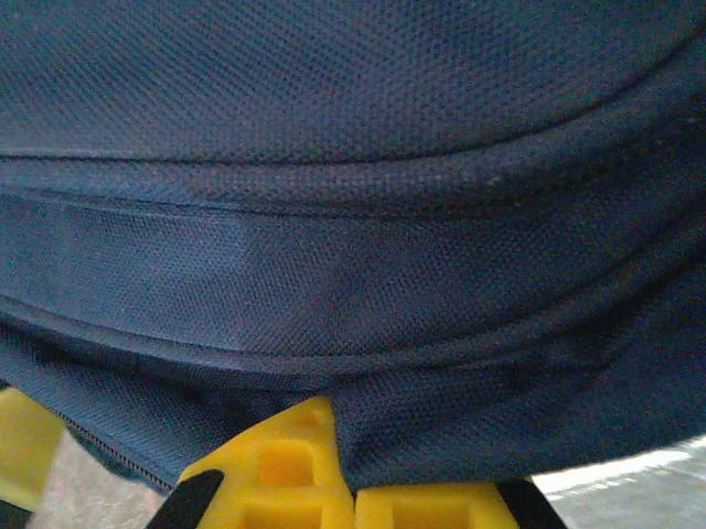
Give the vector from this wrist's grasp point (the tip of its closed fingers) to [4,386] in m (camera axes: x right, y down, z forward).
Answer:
(-0.121, 0.008, 0.052)

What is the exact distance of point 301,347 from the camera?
0.258 ft

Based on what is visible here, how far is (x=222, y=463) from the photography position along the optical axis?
65 mm

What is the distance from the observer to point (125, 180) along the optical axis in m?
0.068

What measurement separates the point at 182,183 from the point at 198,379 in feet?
0.157

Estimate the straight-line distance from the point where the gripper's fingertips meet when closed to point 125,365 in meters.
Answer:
0.055

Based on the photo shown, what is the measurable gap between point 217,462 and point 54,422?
119 millimetres

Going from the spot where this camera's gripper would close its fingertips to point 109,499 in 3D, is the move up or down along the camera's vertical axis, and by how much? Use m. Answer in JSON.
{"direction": "down", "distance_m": 0.104}

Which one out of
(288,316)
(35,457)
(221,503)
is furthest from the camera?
(35,457)

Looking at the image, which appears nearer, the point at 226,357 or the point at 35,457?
the point at 226,357

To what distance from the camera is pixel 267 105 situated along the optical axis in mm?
62

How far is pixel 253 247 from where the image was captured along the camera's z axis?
2.89 inches

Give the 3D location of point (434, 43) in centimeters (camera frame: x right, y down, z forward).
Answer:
(1.0, -2.9, 5.6)

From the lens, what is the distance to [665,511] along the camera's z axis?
0.377 feet

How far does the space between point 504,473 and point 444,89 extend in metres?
0.054

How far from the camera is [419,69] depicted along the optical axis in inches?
2.23

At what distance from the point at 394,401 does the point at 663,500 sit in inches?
3.85

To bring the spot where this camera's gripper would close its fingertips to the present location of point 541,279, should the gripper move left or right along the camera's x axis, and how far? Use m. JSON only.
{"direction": "right", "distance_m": 0.029}

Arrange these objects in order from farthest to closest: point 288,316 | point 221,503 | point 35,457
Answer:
point 35,457
point 288,316
point 221,503

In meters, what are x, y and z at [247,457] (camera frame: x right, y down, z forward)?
(-0.017, 0.031, 0.067)

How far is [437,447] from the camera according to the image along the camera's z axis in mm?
62

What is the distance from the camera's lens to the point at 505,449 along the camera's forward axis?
0.061m

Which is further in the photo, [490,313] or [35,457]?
[35,457]

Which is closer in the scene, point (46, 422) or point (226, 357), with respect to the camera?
point (226, 357)

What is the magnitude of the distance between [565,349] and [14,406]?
16.4 cm

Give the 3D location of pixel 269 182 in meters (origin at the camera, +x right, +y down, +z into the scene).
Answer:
(-0.013, -0.012, 0.063)
